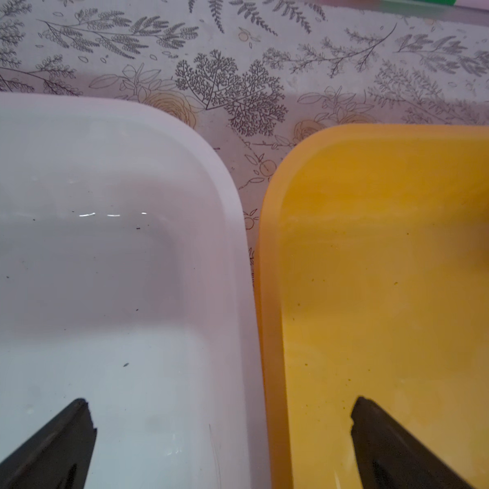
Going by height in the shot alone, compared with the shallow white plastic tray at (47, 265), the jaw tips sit lower.
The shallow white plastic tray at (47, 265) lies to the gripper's left.
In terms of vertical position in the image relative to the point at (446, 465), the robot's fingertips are further up.
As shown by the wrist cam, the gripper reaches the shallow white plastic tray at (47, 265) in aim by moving up.
